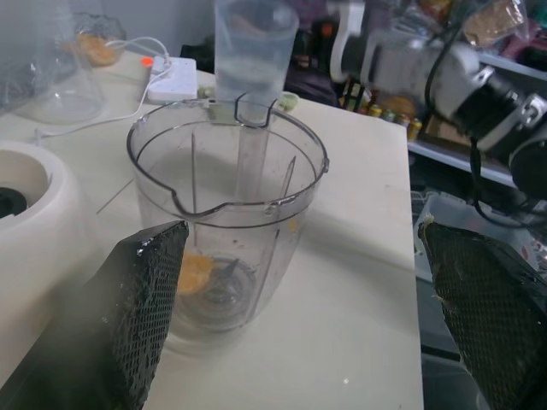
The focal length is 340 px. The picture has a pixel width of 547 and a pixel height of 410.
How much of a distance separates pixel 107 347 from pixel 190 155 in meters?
0.247

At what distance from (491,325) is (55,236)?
0.764ft

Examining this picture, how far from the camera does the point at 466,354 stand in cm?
7.7

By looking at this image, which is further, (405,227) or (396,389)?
(405,227)

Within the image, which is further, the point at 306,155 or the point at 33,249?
the point at 306,155

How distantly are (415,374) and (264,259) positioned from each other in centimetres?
19.4

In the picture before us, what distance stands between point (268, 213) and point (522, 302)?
0.143 metres

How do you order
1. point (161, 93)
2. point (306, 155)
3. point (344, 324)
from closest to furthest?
point (306, 155) → point (344, 324) → point (161, 93)

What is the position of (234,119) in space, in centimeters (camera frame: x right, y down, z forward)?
(-3.1, -7.3, 28.3)

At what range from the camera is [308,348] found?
1.017 ft

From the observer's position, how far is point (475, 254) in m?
0.074

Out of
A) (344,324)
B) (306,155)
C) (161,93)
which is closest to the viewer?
(306,155)

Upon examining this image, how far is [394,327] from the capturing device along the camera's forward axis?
34.2cm

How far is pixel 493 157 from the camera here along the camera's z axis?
0.319m

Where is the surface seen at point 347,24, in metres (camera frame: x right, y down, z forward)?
(0.081, -0.193, 0.354)

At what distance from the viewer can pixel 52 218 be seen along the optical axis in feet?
0.690

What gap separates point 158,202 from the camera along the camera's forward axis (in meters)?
0.197

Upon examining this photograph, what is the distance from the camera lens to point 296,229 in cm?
23.2

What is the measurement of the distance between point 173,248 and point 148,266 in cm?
2.0

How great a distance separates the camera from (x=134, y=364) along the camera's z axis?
0.062m

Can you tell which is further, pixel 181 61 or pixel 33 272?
pixel 181 61

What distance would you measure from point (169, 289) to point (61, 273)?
183mm

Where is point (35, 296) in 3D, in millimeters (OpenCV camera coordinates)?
(-151, 58, 215)
